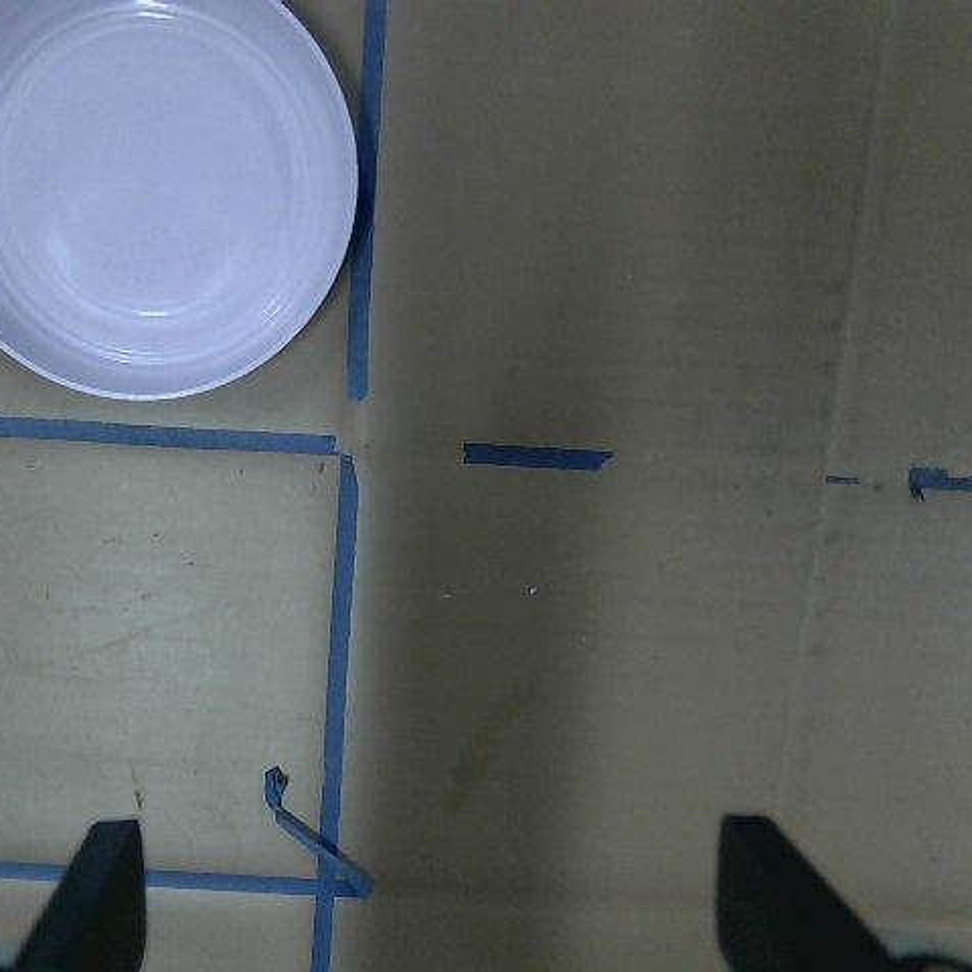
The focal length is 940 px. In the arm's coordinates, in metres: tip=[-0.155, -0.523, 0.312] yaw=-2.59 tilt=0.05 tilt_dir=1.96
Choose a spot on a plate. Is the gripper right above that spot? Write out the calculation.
Plate: pixel (140, 171)
Where the gripper would land: (393, 506)
Offset right in the picture ≈ -0.119 m
Offset up in the picture ≈ 0.164 m
Picture right, in the arm's axes = (cos(yaw), sin(yaw)) = (cos(-2.59), sin(-2.59)) = (-0.852, -0.524)
Picture up, in the arm's axes = (-sin(yaw), cos(yaw)) = (0.524, -0.852)
Move = offset right × picture right + offset up × picture up = -0.119 × (-0.852, -0.524) + 0.164 × (0.524, -0.852) = (0.187, -0.077) m
Target = tip + move = (-0.155, -0.523) + (0.187, -0.077) = (0.032, -0.600) m
Length of the move = √(0.187² + (-0.077)²) = 0.202 m
Lined up (within 0.02 m)? 0.202 ≥ 0.02, so no
